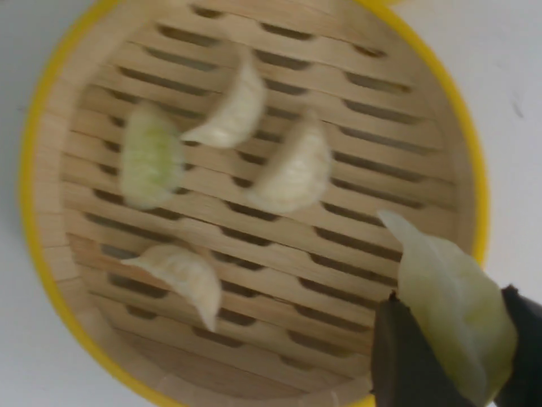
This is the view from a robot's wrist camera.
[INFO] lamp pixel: Lamp not found.
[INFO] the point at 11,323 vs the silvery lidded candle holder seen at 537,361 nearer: Not in view.
[INFO] lens-to-point at 418,312 distance: 114 mm.
